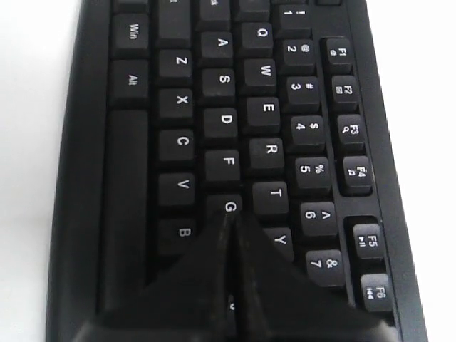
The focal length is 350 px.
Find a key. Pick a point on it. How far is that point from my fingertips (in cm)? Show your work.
Where the fingertips would meet: pixel (232, 255), depth ≈ 12.0 cm
Key: pixel (129, 87), depth ≈ 15.3 cm
Forward = object depth - fingertip depth = 15.3 - 12.0 = 3.3 cm
Right of the fingertips ≈ -4.4 cm
Down from the fingertips ≈ -6.4 cm
Total distance = √(forward² + right² + down²) = √(3.3² + (-4.4)² + (-6.4)²) = 8.4 cm
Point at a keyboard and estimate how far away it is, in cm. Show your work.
Location: (209, 106)
Opposite edges: (59, 171), (395, 171)
Apparent size = 395 - 59 = 336 px
Real size ≈ 14.3 cm
Depth = focal length · real size / apparent size = 350 · 14.3 / 336 = 14.9 cm
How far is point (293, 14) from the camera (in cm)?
16.8
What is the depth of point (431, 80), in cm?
19.2
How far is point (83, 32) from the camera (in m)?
0.163
